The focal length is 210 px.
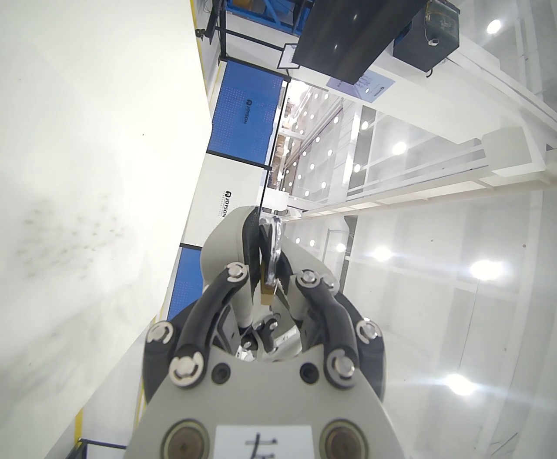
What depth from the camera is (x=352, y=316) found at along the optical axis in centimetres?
8.1

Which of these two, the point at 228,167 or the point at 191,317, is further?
the point at 228,167

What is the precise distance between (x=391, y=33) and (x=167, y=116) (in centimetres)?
243.3

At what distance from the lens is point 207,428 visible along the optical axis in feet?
0.158

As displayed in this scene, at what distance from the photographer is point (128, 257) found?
299 mm

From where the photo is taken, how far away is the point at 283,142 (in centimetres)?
769.3

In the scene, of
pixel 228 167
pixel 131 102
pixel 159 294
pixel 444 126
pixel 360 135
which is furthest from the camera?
pixel 360 135

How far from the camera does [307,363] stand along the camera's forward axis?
6.4cm

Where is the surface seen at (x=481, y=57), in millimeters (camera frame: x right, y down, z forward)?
(3082, -2521, 2635)

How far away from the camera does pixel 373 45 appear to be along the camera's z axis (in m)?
1.863

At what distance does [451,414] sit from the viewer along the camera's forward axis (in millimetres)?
3752

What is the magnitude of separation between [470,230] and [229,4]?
5.613 metres

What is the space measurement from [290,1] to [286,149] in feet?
20.317

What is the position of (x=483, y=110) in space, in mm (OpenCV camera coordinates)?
(3324, -1874, 2950)

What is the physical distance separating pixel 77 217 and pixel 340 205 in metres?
6.407

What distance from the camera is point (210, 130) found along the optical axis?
62.6 cm

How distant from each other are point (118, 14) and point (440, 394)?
652.1cm

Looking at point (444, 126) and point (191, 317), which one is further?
point (444, 126)

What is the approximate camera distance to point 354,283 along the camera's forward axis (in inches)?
232.48

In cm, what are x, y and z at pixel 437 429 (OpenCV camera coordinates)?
(344.8, 414.0, 383.2)

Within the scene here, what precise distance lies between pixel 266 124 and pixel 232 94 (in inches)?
24.93

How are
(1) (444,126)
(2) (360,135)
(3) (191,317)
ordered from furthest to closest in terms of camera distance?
1. (2) (360,135)
2. (1) (444,126)
3. (3) (191,317)
